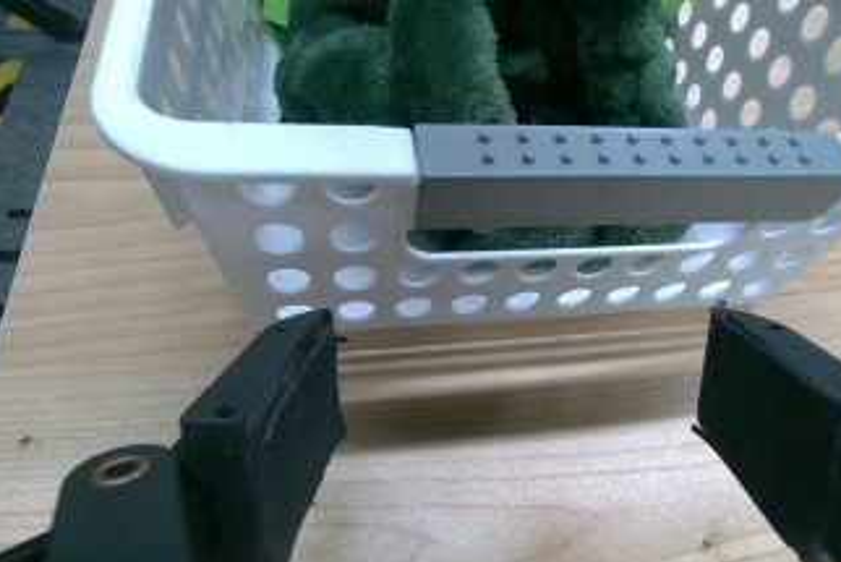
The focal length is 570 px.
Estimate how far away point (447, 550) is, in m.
0.129
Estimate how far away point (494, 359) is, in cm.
15.7
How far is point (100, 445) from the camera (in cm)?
13.1
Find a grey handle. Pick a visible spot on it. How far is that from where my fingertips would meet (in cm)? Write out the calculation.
Where the fingertips would meet: at (511, 351), depth ≈ 11.4 cm
Grey handle: at (633, 173), depth ≈ 9.2 cm
Forward = object depth - fingertip depth = 9.2 - 11.4 = -2.2 cm
Right of the fingertips ≈ 1.8 cm
Down from the fingertips ≈ -3.0 cm
Straight-line distance = sqrt(forward^2 + right^2 + down^2) = sqrt((-2.2)^2 + 1.8^2 + (-3.0)^2) = 4.1 cm
